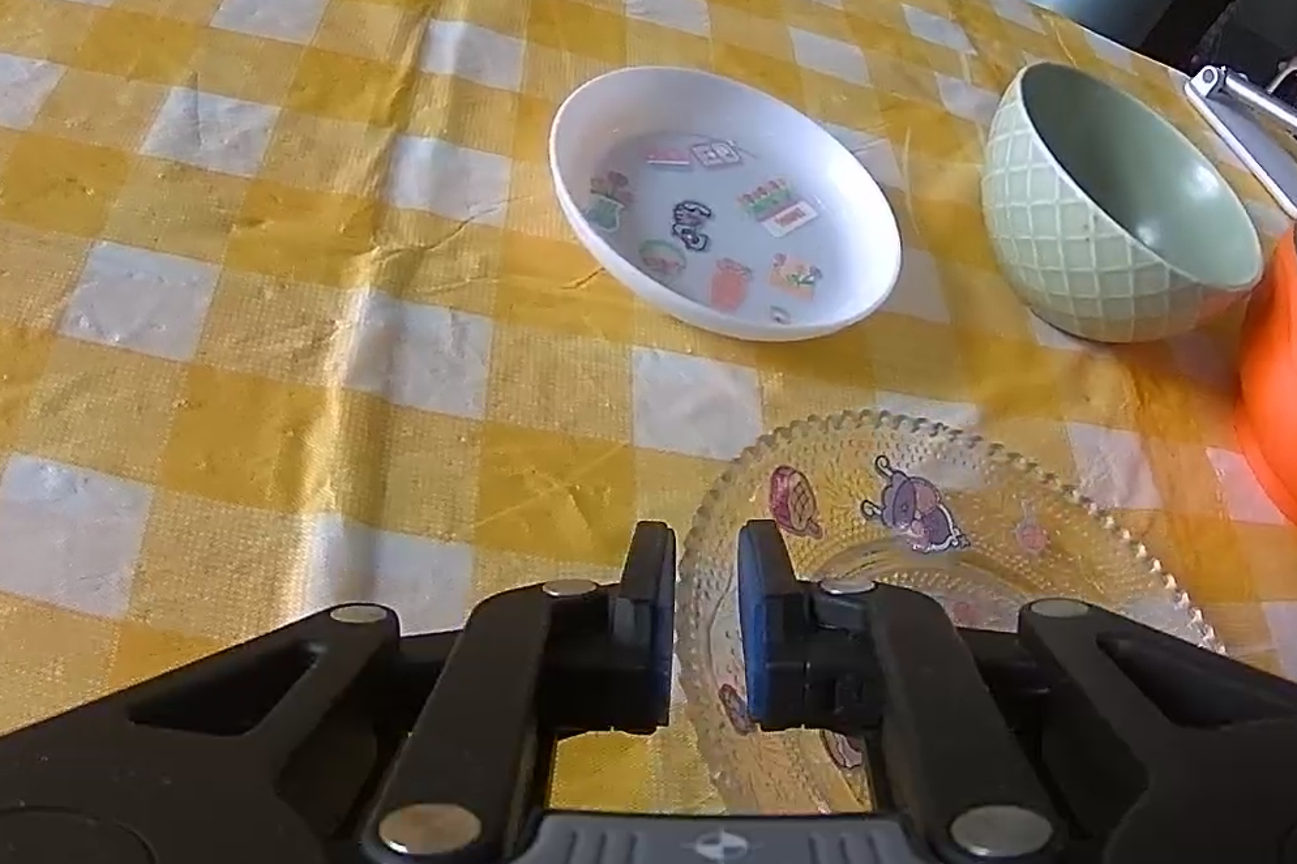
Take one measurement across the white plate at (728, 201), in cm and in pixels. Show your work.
Physical span ~ 9.3 cm
Edges: (552, 122), (890, 291)
Span in pixels = sqrt((890 - 552)**2 + (291 - 122)**2) = 378 px
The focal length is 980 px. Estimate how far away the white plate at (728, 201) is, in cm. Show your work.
Depth = focal length * physical span / span in pixels = 980 * 9.3 / 378 = 24.1 cm
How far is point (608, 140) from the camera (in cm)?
24.8
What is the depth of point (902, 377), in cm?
24.2
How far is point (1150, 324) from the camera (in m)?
0.250
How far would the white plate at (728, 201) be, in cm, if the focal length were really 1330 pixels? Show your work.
Depth = focal length * physical span / span in pixels = 1330 * 9.3 / 378 = 32.7 cm
